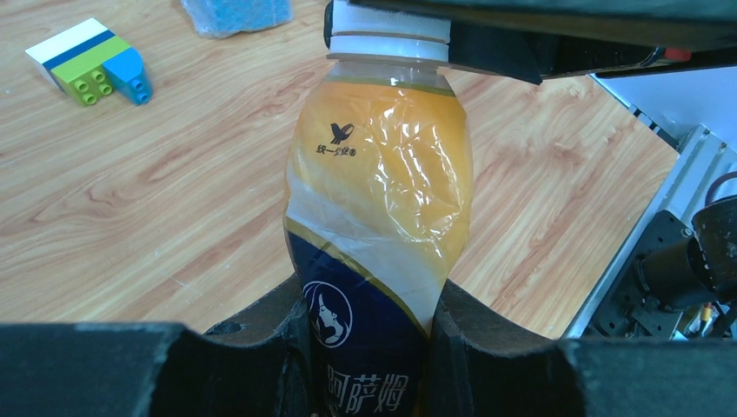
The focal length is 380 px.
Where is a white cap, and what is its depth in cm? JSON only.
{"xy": [372, 32], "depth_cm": 8.5}
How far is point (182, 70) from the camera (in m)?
0.381
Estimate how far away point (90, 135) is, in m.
0.330
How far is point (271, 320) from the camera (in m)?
0.079
